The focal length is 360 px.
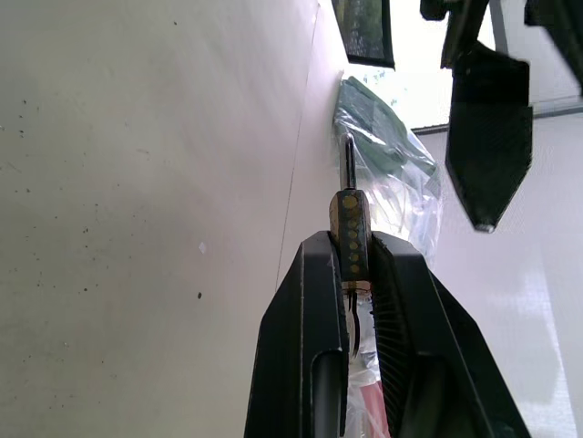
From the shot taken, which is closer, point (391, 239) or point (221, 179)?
point (391, 239)

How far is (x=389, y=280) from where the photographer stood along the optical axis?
7.3 cm

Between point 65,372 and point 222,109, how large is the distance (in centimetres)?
17.4

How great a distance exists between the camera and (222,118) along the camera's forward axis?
0.24m

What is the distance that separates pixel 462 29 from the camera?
13.7 cm

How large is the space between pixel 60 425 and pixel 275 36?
334 millimetres

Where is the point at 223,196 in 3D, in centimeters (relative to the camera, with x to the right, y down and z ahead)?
(-4.1, -1.5, 23.2)

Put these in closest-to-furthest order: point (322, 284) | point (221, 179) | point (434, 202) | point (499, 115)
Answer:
point (322, 284) < point (499, 115) < point (221, 179) < point (434, 202)

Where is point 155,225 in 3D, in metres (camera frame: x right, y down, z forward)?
(-0.064, 0.003, 0.172)

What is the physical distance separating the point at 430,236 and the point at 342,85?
24.3 cm

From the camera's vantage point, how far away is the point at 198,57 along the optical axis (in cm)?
21.4

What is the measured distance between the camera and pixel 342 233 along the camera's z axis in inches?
3.60

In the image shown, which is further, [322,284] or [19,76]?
[19,76]

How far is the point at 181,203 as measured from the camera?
192 mm

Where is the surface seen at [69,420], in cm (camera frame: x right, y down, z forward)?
(-7.6, 7.0, 12.3)

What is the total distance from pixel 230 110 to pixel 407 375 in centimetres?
22.1

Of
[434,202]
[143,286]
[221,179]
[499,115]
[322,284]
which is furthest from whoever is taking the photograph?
[434,202]

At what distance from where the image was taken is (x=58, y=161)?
0.13 meters

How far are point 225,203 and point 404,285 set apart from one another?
17.8 cm

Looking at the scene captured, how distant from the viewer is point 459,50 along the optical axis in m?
0.14

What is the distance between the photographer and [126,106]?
0.523 ft

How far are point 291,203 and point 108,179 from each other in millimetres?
212

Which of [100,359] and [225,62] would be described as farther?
[225,62]
